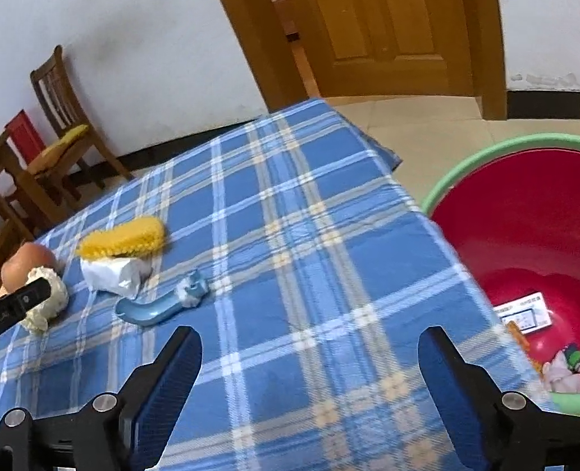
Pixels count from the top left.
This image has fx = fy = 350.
Say which is nearer to the lens: the spot at (231,102) or the spot at (100,417).
The spot at (100,417)
Is the spot at (245,72) nearer to the camera than the spot at (181,265), or the other way round?
The spot at (181,265)
Is the spot at (382,284) nearer to the point the photo was taken from than the spot at (33,266)?
Yes
